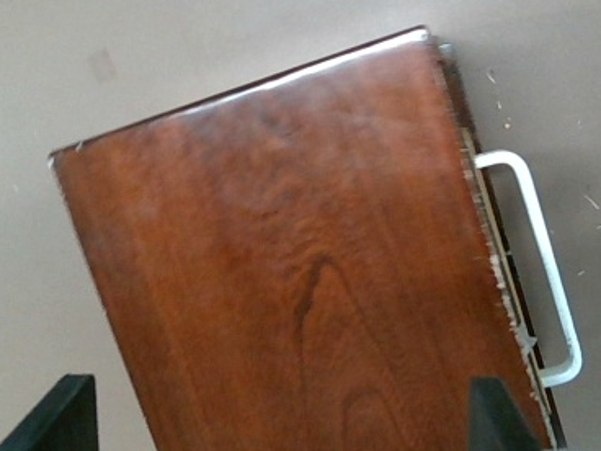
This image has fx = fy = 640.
How far are you from the handle @ (x=546, y=258)? Measure from the fingertips. Answer: 30.1 centimetres
